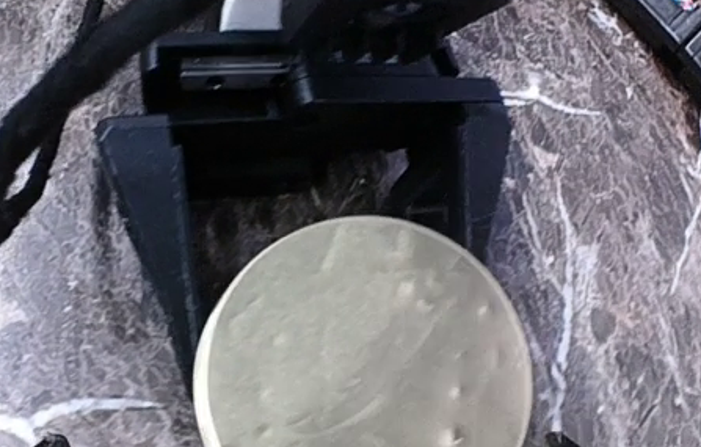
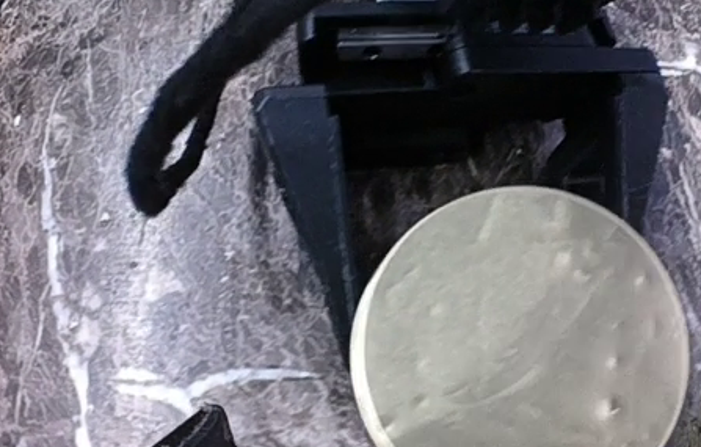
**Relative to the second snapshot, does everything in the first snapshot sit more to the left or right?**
left

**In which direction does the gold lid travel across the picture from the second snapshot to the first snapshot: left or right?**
left

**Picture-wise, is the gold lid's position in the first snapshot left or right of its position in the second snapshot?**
left

